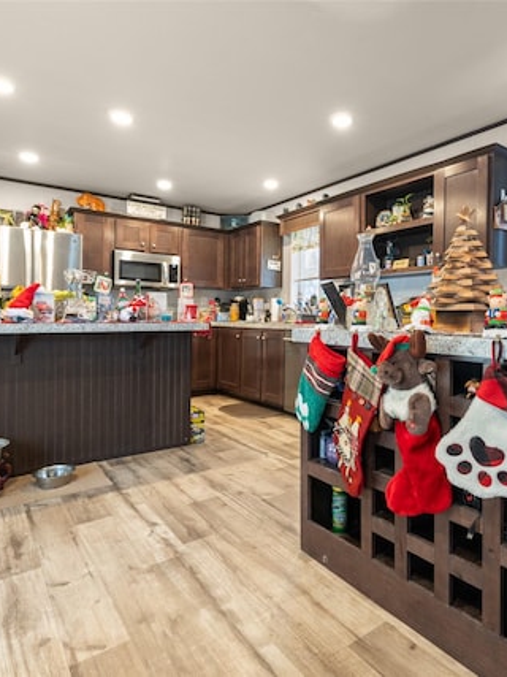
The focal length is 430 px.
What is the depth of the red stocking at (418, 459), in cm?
124.8
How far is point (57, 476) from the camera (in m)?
2.535
